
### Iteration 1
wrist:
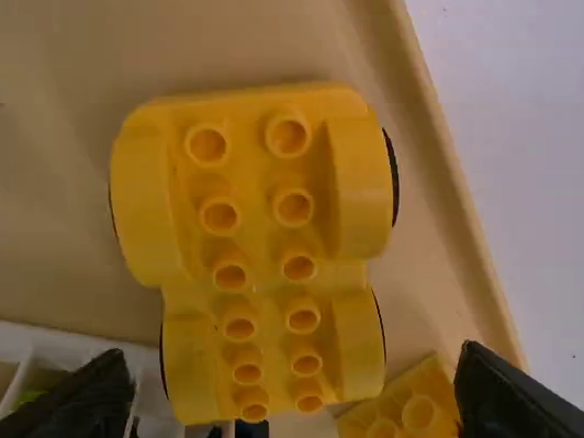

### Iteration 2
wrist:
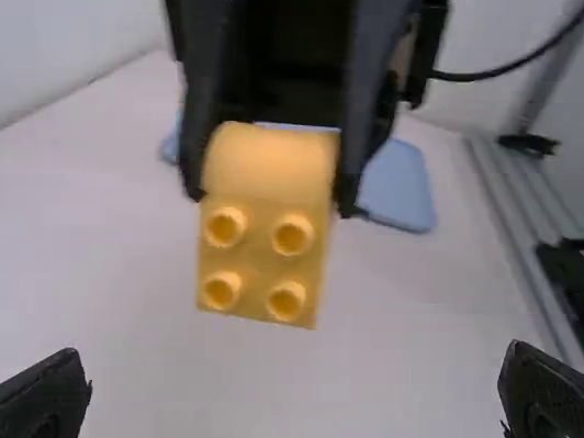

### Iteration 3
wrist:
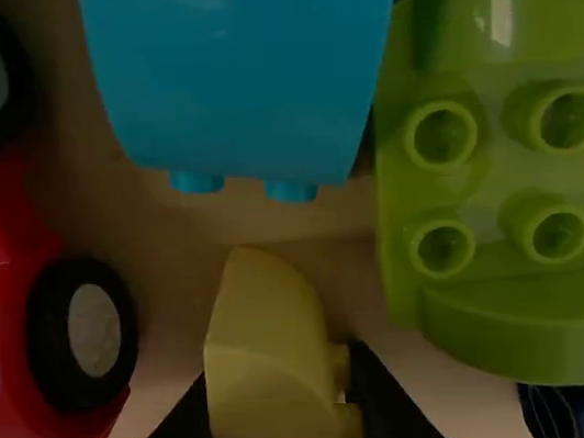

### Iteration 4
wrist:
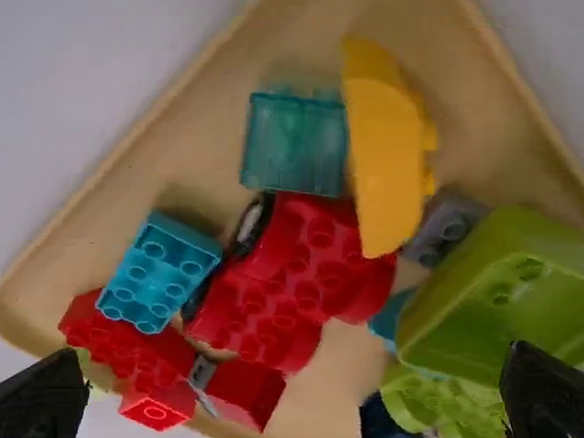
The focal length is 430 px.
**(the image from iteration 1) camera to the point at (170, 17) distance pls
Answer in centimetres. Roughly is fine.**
9 cm

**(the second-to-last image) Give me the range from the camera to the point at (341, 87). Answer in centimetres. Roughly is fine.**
5 cm

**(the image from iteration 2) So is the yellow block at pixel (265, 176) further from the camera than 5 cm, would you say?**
yes

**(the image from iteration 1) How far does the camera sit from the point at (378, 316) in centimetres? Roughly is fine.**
11 cm

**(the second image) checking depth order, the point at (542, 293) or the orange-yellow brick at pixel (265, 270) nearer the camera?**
the orange-yellow brick at pixel (265, 270)

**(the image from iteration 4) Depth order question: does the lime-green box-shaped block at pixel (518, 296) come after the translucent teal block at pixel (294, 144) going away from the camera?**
yes

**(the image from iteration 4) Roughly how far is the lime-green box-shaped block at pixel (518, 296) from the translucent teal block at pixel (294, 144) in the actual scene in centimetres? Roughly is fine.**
11 cm

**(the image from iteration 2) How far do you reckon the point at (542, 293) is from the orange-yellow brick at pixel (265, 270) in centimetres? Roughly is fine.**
49 cm

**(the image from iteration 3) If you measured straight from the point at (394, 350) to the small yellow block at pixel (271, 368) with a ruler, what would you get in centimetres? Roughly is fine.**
4 cm

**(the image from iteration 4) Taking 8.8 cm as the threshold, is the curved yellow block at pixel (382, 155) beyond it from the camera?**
yes

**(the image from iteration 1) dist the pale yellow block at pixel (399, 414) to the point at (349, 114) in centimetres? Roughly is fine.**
11 cm

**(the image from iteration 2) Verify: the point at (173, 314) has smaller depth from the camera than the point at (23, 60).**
yes

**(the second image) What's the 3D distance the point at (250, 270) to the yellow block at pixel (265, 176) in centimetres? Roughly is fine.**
2 cm

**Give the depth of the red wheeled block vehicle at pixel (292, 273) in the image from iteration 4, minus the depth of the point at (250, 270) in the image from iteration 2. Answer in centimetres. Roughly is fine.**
7 cm

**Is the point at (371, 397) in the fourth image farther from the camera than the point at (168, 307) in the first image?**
yes

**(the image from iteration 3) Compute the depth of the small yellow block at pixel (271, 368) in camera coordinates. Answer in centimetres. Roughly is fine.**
6 cm

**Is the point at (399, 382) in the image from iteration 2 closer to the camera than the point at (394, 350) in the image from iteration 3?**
no

